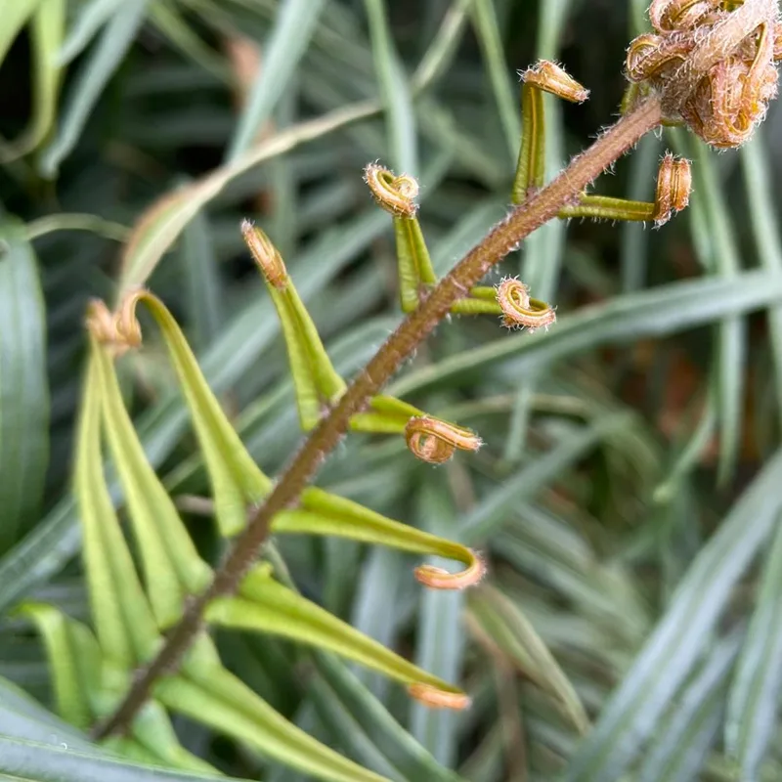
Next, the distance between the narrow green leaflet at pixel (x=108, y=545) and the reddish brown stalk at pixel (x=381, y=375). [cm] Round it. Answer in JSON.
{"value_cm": 5}
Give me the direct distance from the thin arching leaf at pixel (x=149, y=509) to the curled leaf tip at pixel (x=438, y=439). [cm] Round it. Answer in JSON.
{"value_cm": 5}
